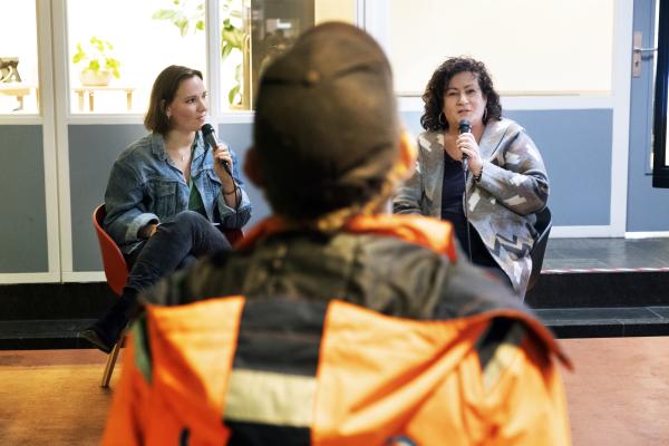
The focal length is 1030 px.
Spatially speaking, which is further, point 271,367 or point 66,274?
point 66,274

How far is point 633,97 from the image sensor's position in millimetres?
6504

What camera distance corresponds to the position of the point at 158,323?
3.53 feet

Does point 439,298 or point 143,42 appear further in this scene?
point 143,42

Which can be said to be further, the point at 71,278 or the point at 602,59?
the point at 602,59

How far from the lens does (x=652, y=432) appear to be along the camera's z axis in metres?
3.61

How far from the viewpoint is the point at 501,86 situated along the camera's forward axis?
6422 mm

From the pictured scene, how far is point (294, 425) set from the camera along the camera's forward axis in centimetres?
101

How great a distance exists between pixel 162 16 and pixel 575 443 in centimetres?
293

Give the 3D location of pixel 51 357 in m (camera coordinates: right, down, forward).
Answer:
(-1.27, 0.60, 4.62)

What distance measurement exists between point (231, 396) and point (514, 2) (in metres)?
5.72

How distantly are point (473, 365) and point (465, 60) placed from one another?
2937 mm

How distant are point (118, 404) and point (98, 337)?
2596 millimetres

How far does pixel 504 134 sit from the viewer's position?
12.3 ft

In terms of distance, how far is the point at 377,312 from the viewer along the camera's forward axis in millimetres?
1032

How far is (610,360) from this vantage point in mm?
4566

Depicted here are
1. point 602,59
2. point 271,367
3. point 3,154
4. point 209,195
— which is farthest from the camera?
point 602,59

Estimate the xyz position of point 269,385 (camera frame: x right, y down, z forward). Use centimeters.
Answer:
(-6, 16, 102)

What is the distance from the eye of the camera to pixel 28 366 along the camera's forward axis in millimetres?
4477

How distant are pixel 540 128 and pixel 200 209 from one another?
2.97 metres

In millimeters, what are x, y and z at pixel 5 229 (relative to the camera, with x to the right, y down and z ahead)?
(-1642, 31, 5137)

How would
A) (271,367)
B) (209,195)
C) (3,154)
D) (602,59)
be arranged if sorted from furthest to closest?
(602,59), (3,154), (209,195), (271,367)

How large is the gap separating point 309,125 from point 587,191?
566cm
